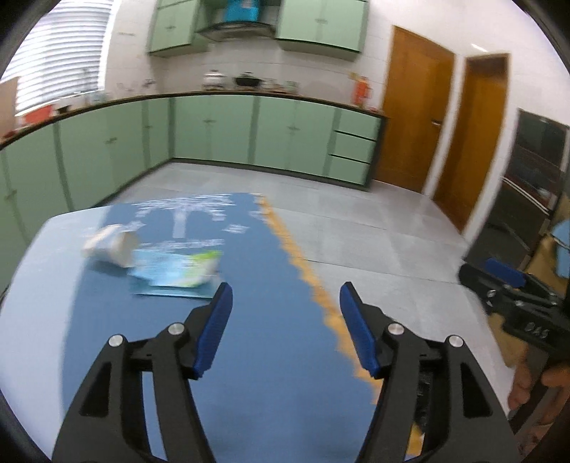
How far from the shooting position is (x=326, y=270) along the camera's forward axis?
1.055 meters

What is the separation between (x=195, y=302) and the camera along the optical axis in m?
0.226

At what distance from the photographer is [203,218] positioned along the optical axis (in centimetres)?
36.3

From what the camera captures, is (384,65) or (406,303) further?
(384,65)

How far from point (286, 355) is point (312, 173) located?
1965 mm

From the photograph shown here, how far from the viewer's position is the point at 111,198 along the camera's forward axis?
1.317m

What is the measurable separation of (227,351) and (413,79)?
9.286ft

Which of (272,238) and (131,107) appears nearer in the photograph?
(272,238)

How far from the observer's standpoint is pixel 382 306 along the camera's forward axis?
0.890 m

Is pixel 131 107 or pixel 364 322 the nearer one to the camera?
pixel 364 322

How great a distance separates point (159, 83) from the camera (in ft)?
6.259

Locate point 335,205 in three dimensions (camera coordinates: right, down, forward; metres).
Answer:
(0.381, -0.222, 1.675)

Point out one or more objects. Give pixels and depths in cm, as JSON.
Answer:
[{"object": "blue scalloped cloth", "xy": [249, 320], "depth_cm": 22.0}, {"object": "white paper cup", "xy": [110, 245], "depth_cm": 21.2}]

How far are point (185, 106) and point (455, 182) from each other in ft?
10.152

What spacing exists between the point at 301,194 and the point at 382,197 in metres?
0.863

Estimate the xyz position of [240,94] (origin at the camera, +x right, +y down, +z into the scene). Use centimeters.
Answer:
(-42.0, -126.8, 166.8)

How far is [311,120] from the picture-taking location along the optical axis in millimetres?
1736

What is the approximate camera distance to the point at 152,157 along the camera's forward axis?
173.6 centimetres
